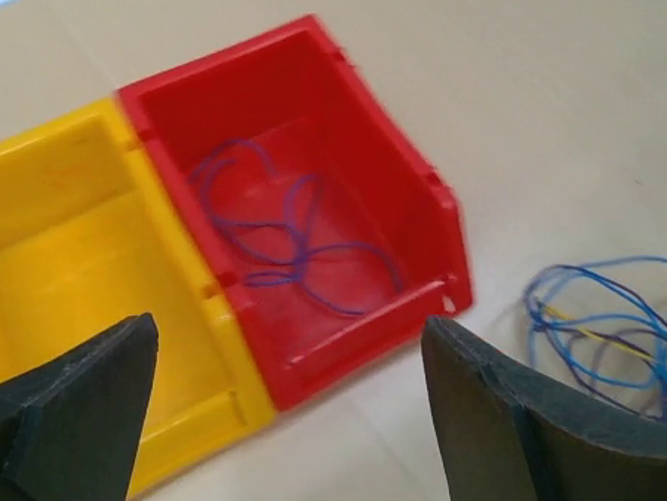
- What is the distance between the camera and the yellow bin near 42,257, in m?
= 0.338
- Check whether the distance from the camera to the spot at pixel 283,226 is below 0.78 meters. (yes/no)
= yes
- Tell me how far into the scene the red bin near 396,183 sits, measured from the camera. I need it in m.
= 0.312
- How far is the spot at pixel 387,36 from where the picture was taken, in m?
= 0.427
